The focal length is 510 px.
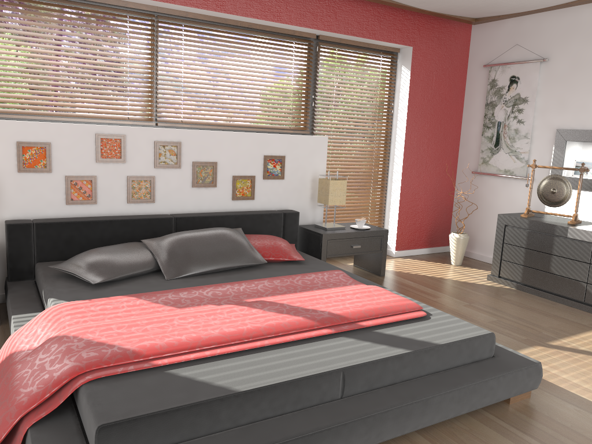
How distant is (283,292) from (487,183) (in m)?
3.26

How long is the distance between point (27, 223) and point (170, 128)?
1.25 metres

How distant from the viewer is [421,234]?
5485 mm

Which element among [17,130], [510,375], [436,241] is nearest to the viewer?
[510,375]

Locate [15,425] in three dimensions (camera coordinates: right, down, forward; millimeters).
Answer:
(-995, 724, 1820)

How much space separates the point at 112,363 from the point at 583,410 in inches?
83.6

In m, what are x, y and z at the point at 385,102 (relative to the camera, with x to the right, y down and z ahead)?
(0.90, -1.20, 5.14)

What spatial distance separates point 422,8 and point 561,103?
58.9 inches

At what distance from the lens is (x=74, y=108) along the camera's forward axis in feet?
12.2

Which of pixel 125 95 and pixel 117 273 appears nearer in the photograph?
pixel 117 273

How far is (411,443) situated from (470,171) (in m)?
3.91

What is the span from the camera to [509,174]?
503 centimetres

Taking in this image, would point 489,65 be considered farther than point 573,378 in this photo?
Yes

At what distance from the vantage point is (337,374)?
201cm

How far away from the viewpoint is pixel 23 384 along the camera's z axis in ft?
6.21

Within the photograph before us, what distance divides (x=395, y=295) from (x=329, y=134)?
2393mm

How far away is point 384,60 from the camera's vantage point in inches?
200

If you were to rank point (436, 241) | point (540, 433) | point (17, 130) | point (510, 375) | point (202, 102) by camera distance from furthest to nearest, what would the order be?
point (436, 241) > point (202, 102) > point (17, 130) > point (510, 375) > point (540, 433)

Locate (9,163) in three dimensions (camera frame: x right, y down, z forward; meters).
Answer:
(-1.85, -0.38, 3.31)

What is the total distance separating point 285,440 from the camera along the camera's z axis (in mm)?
1740

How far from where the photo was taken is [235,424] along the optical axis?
5.90 feet

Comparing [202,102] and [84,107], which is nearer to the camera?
[84,107]

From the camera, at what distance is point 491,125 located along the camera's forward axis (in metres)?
5.18
